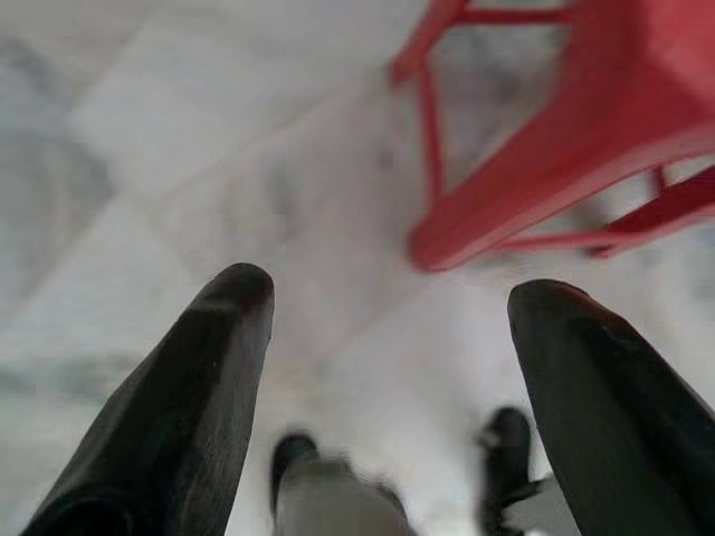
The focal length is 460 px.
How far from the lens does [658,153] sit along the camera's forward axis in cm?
30.1

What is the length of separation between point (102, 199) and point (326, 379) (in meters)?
0.404

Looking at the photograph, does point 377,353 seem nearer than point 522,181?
No

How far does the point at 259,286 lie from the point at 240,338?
2.1 centimetres

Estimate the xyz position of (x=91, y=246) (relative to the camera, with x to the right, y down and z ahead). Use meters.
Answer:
(-0.371, -0.030, 0.622)

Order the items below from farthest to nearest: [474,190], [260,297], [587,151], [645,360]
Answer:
[474,190]
[587,151]
[260,297]
[645,360]

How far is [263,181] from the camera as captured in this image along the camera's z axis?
0.670 metres

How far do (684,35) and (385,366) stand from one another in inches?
19.68

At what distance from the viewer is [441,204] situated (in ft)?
1.842

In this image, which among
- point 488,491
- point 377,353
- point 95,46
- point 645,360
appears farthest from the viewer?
point 95,46

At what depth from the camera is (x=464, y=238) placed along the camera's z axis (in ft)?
1.768

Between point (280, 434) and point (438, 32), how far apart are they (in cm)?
56.6

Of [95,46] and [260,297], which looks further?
[95,46]

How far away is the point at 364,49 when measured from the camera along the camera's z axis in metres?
0.781

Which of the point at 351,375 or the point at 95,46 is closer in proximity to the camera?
the point at 351,375

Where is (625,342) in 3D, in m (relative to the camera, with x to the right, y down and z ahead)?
(0.041, 0.011, 0.069)

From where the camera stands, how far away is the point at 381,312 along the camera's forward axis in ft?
2.173

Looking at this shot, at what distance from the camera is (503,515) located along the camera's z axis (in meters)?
0.533

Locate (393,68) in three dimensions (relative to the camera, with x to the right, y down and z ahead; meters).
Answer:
(0.056, -0.334, 0.756)

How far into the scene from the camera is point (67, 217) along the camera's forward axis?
624 mm

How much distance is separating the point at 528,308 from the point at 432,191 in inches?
20.15

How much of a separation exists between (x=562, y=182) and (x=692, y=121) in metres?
0.101

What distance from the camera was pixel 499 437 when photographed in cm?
59.6
